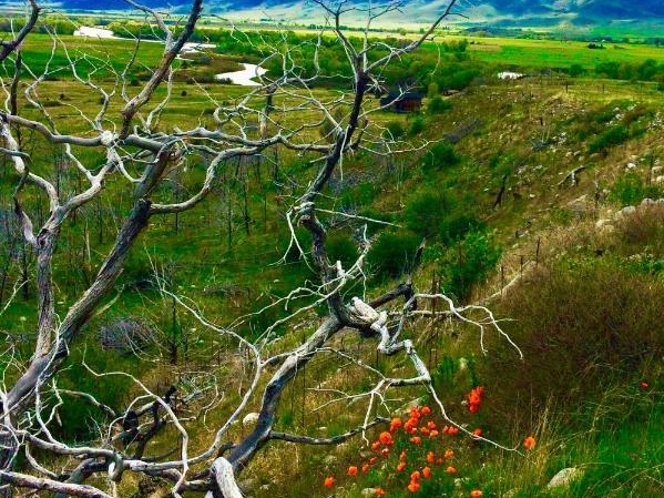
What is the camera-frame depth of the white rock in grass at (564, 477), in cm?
405.5
